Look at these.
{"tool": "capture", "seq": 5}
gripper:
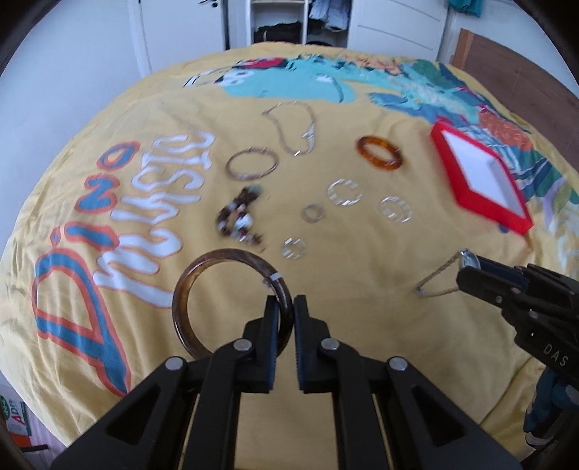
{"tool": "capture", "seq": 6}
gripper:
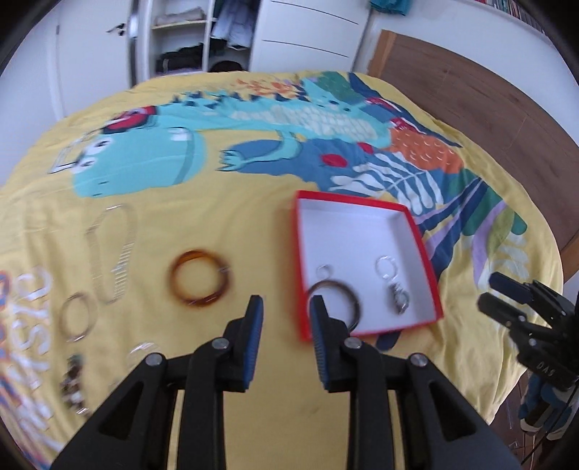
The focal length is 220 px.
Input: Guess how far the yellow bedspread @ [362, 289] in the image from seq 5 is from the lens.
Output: ~18.7 centimeters
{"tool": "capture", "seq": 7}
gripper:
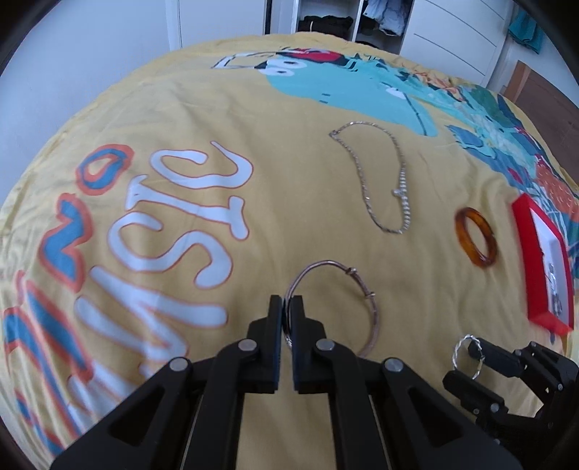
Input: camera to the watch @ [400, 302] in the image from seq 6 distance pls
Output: ~27.4 centimeters
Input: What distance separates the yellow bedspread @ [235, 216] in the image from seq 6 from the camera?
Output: ~31.6 centimeters
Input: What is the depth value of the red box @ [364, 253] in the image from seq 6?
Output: ~32.2 centimeters
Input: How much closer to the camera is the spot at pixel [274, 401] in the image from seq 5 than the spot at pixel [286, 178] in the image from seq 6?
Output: 24.7 centimeters
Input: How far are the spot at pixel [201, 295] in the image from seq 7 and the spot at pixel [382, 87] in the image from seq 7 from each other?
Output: ~50.4 centimeters
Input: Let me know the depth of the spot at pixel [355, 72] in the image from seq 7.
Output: ~38.4 centimeters
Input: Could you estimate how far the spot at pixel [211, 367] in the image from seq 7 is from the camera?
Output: ~6.6 centimeters
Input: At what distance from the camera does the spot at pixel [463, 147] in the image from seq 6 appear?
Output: ~48.7 centimeters
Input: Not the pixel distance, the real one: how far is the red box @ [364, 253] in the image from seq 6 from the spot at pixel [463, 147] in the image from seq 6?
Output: ~56.7 centimeters
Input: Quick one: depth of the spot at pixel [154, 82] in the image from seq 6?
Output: ~64.9 centimeters
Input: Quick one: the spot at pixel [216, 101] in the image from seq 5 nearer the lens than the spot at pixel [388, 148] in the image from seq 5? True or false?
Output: False
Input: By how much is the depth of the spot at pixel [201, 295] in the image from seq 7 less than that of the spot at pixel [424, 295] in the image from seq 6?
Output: 15.1 centimeters
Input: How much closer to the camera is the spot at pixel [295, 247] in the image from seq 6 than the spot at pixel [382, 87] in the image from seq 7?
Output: 6.6 centimeters
